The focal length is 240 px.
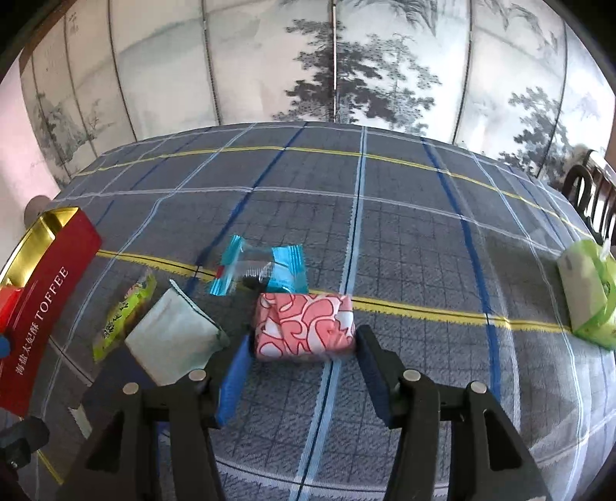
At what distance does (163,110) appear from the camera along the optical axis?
764 millimetres

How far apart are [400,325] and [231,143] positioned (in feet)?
1.140

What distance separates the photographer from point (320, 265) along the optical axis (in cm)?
15.9

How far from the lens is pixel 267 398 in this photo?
0.105 meters

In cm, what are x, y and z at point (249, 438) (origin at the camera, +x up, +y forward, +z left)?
(-8.4, 9.1, 2.6)

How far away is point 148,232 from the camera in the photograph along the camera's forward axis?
0.193m

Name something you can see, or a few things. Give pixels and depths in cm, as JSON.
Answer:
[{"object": "pink snack", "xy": [306, 328], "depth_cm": 10.4}, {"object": "cloth", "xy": [404, 216], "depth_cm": 19.3}]

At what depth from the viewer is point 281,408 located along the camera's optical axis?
102mm

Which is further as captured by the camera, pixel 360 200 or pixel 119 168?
pixel 119 168

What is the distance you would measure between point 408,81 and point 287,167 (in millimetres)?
726

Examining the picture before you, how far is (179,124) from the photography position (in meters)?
0.831

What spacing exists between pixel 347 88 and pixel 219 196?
0.721 m

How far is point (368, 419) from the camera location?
9.6cm

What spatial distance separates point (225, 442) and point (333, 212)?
18.2cm

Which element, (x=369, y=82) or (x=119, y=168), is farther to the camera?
(x=369, y=82)

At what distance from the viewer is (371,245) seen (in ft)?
0.558

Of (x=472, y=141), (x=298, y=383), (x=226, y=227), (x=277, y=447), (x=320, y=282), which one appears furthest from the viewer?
(x=472, y=141)

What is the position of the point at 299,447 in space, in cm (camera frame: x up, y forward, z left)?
(-8.6, 8.8, 0.2)
